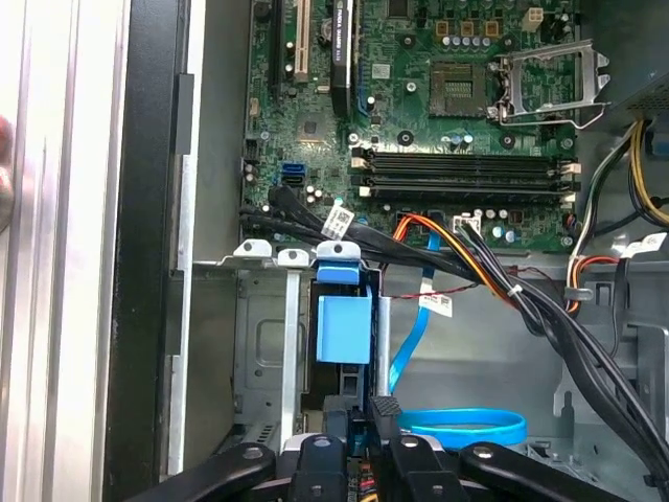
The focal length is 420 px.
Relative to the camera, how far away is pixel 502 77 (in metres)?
0.302

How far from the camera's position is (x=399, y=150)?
1.009 ft

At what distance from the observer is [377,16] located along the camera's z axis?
1.029 ft

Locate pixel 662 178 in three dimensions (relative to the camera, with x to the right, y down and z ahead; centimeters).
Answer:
(24.9, -5.8, 30.9)

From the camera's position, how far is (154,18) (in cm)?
15.5

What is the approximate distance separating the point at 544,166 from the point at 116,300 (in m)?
0.283

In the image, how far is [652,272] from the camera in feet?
0.718

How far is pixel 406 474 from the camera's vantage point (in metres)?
0.096

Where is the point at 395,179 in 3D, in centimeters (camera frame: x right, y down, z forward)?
(4.5, -5.5, 29.7)

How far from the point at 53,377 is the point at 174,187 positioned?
0.268 m

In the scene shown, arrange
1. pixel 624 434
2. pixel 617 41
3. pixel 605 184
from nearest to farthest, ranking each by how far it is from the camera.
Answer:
pixel 624 434, pixel 617 41, pixel 605 184

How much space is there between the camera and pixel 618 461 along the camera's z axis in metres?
0.252

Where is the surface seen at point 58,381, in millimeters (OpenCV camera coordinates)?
(-219, 100, 328)

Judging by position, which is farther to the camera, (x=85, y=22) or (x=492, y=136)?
(x=85, y=22)

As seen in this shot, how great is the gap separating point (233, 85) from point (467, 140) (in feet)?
0.551

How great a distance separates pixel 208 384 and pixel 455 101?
26.0 centimetres

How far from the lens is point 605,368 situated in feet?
0.694

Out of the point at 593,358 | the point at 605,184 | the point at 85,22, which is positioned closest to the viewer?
the point at 593,358

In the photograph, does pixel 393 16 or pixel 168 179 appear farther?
pixel 393 16

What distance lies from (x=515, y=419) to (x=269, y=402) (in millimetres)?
189

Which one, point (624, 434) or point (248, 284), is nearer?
point (624, 434)

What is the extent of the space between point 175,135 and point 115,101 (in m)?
0.233

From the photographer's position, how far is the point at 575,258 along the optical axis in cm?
28.5
